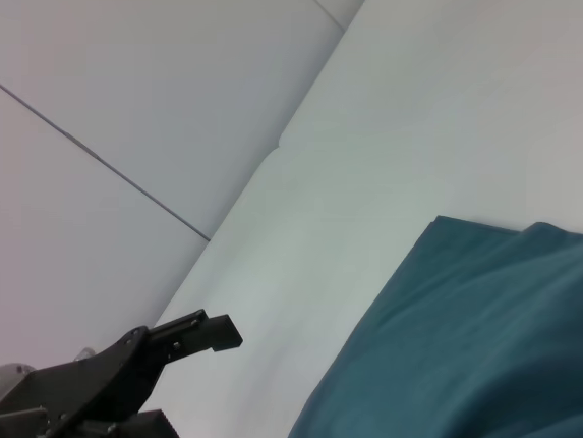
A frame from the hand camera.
How far into the scene is the surface at [394, 373], counting from the camera? (Unit: centimeters) No need to be exact. Answer in JSON.
Answer:
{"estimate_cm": 39}
i need the depth for the surface at [475, 424]
(Unit: centimeters) No need to be exact. Answer in JSON.
Answer:
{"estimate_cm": 30}
Now find how far the surface at [394, 373] is from the surface at [117, 28]. (Unit: centimeters) No need to be exact. Answer in JSON.
Answer:
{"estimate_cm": 59}
Range to the surface at [148, 74]? (Unit: centimeters) No need to be exact. Answer in JSON.
Answer:
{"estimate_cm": 80}
